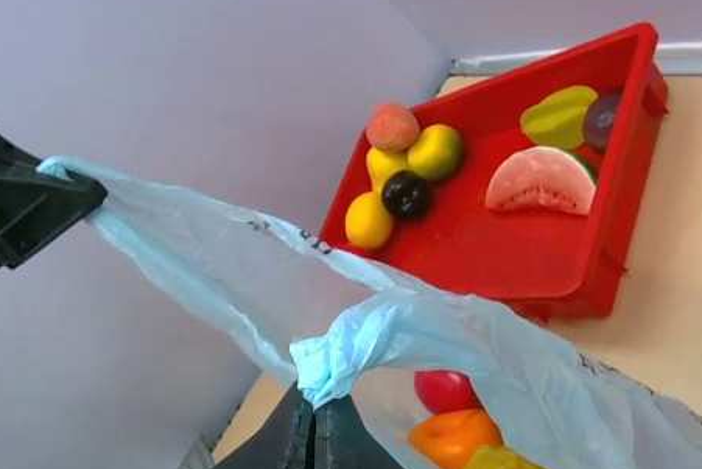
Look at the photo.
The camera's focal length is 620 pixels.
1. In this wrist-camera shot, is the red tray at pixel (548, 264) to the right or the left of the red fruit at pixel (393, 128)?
right
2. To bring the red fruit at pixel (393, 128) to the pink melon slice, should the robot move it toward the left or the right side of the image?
right
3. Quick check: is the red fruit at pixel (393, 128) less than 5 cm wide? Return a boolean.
false
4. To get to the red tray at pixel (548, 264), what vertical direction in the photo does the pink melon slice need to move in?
down
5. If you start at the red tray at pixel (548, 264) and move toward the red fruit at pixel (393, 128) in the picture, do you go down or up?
up
